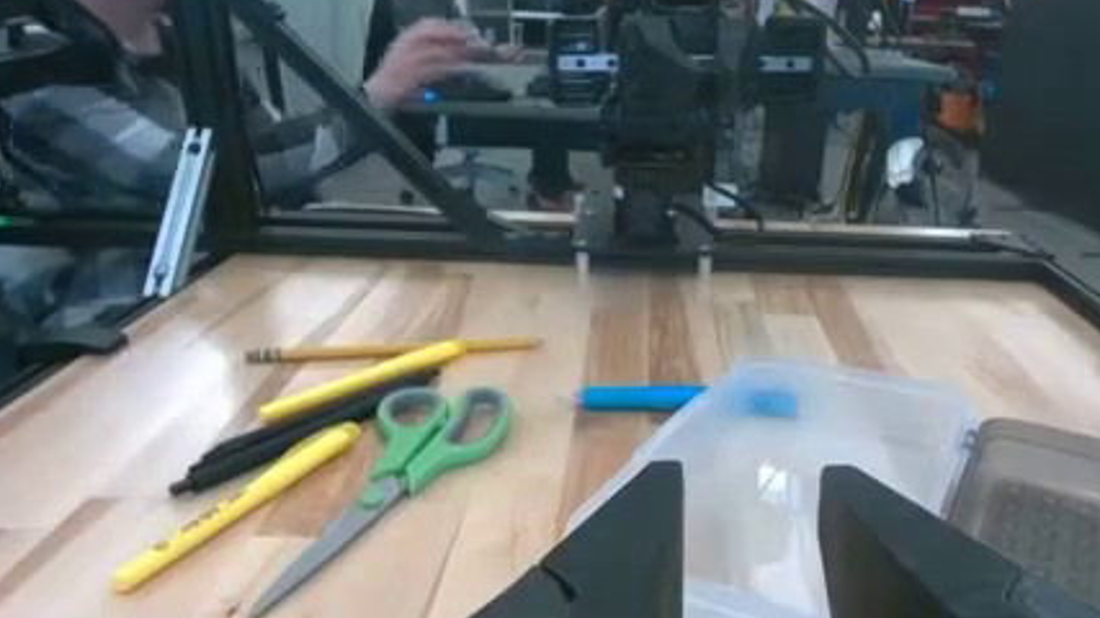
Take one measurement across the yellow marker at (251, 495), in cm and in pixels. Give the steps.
Physical size ≈ 13.0 cm
Endpoints: (114, 587), (356, 426)
Apparent size = √((356 - 114)² + (587 - 426)²) = 291 px
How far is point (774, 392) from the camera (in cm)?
49.2
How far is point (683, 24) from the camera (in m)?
0.558
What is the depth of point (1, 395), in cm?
48.0
